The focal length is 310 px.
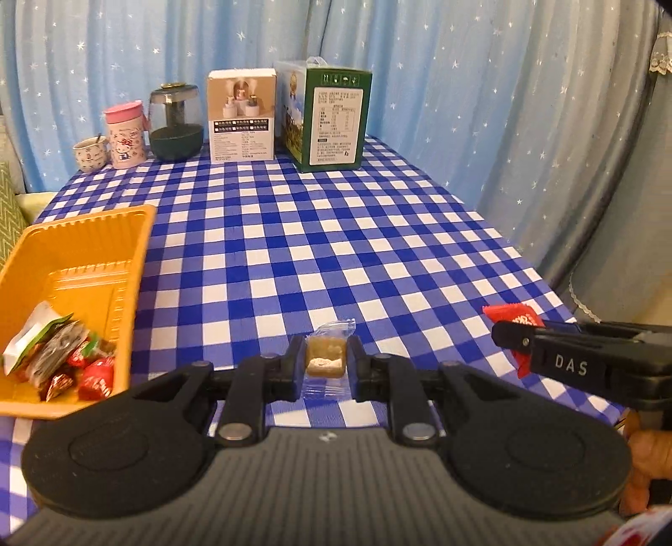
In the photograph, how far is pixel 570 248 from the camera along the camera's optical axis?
1.03 m

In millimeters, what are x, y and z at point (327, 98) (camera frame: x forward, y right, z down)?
(491, 1, -291)

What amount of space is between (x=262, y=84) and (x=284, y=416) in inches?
21.47

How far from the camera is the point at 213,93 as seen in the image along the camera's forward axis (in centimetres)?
50.1

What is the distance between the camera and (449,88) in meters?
0.77

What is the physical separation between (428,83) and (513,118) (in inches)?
13.04

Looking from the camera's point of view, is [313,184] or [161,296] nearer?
[161,296]

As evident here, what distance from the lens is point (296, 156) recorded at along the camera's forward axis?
581 mm

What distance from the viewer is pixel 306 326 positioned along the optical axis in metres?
0.31

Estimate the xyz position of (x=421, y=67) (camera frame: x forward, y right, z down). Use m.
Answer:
(0.732, 0.266, -0.559)

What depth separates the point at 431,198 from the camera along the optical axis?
54.3 cm

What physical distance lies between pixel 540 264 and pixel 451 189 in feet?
1.99

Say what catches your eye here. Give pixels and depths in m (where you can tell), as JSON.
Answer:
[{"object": "counter", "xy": [336, 251], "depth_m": 0.407}, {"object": "white product box", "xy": [242, 115], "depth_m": 0.541}, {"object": "pink cartoon-printed tumbler", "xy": [125, 135], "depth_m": 0.521}, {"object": "clear-wrapped brown snack cube", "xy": [325, 356]}, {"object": "small patterned cup", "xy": [90, 154], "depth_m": 0.513}, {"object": "lid", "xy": [175, 90], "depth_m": 0.512}]

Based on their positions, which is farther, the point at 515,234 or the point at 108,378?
the point at 515,234

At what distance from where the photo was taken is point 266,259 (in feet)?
1.25

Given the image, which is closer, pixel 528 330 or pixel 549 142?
pixel 528 330

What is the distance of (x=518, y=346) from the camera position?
169 millimetres

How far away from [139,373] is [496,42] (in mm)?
1117
